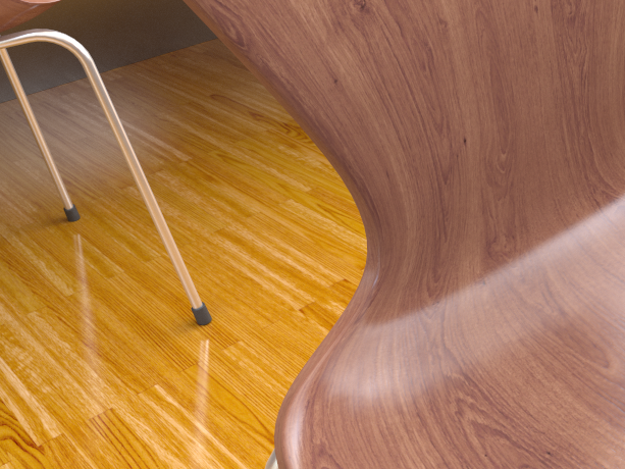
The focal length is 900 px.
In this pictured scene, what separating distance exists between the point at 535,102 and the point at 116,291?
837 millimetres

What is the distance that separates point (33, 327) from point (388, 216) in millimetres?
830

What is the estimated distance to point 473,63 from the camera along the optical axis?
1.23 ft

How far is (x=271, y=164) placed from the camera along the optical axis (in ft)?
4.68

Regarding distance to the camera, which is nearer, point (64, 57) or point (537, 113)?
point (537, 113)

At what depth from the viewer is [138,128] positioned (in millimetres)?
1608

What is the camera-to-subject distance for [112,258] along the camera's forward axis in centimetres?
122

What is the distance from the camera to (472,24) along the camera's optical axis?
0.37 metres

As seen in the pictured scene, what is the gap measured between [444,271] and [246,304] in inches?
28.6

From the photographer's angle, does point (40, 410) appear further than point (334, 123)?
Yes

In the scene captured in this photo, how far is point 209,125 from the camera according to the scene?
5.21 ft

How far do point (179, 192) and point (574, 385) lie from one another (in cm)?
107

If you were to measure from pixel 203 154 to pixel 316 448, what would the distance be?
47.5 inches

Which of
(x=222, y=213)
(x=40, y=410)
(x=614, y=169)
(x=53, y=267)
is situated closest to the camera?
(x=614, y=169)

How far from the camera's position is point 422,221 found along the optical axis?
373mm

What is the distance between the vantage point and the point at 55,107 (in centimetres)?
174

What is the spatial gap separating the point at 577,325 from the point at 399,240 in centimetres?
9

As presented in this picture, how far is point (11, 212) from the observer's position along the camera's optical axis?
4.50 ft

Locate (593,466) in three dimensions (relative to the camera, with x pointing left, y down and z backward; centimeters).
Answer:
(-10, 8, -32)

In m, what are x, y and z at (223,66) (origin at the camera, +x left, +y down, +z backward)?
(0.18, -0.34, -1.86)

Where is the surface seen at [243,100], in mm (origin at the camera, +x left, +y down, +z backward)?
(128, -249, -1680)

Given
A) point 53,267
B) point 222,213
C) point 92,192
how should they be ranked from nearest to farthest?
point 53,267, point 222,213, point 92,192
